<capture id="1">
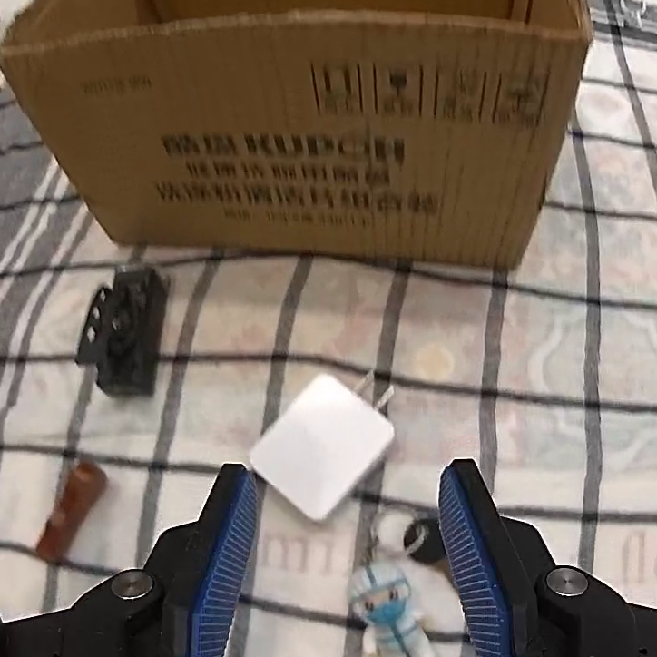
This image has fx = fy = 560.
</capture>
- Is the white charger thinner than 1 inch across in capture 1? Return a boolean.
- False
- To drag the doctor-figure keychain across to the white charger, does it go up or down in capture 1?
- Up.
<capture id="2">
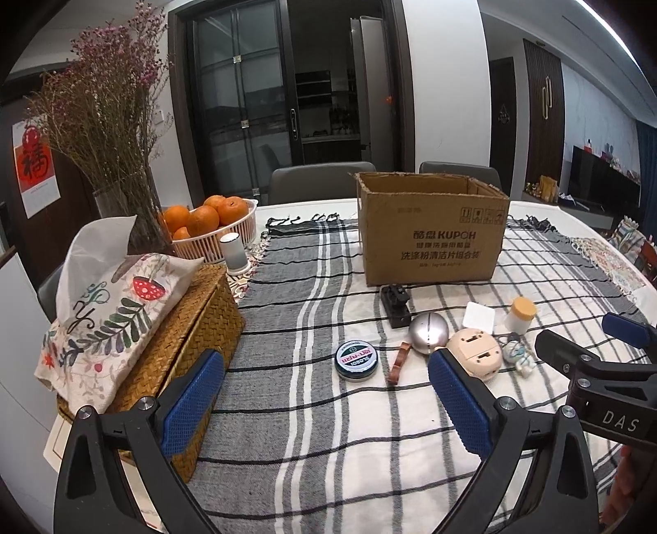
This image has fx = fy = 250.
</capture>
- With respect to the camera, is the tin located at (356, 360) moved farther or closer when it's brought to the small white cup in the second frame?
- Farther.
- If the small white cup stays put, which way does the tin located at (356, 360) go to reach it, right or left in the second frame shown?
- Left.
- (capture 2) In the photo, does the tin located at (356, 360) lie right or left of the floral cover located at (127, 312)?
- Right.
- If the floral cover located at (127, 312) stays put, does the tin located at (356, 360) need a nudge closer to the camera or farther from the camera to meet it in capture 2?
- Closer.
